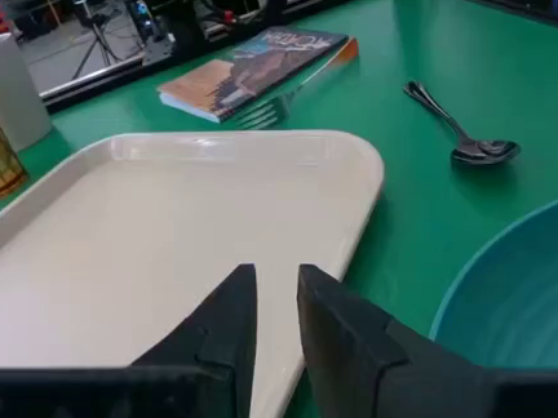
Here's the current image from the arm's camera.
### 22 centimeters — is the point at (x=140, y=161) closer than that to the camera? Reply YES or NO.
NO.

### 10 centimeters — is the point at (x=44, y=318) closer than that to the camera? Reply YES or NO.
NO.

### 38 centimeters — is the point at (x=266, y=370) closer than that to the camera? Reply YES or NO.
YES.

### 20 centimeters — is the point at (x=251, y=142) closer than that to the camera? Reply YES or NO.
NO.

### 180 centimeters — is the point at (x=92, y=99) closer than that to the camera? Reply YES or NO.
YES.

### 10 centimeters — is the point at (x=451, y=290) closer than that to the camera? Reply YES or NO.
NO.

